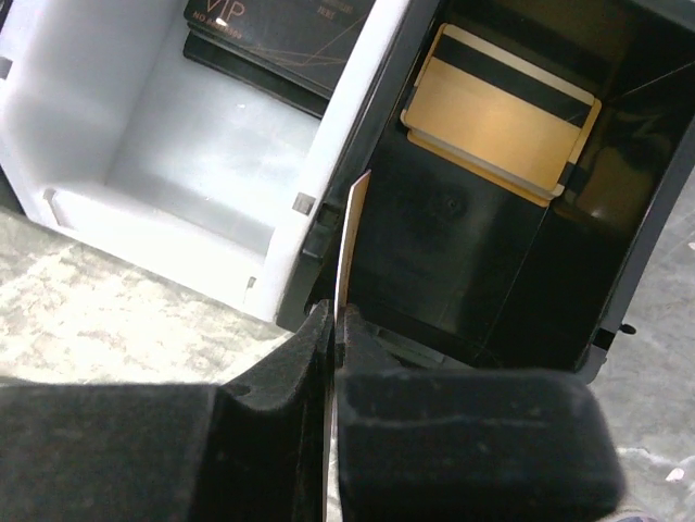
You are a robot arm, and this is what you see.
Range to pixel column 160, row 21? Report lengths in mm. About 201mm.
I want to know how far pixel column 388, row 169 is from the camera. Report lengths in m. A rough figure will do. The camera is 0.22m from pixel column 388, row 169.
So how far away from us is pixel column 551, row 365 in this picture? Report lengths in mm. I'd say 174mm.
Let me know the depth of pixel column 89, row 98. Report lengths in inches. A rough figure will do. It's 7in away.
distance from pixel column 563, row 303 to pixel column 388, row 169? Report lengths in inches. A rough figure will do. Around 4in.
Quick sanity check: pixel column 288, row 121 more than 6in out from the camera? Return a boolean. True
